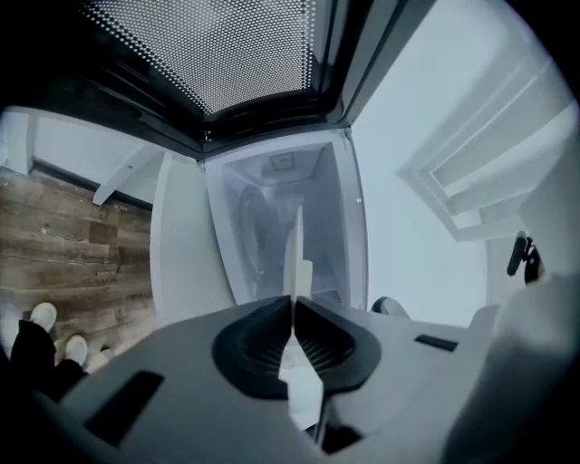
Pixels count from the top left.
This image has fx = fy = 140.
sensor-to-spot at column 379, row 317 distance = 6 centimetres
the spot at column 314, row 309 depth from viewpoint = 8 centimetres
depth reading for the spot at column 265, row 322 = 7 centimetres
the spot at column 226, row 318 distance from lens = 6 centimetres
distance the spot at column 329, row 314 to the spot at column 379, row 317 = 3 centimetres
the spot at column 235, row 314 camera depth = 7 centimetres
